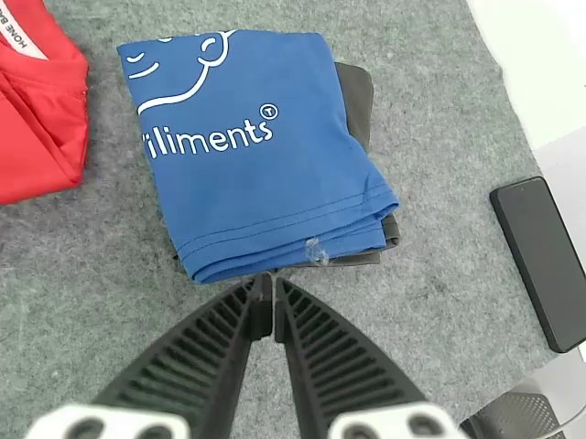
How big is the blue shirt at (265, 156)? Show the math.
Actual size ~ 16.9 cm
Opposite edges: (232, 30), (295, 264)
Size in pixels = sqrt((295 - 232)**2 + (264 - 30)**2) = 242 px
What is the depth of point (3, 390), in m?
0.213
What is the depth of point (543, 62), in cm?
45.7
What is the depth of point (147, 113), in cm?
25.3
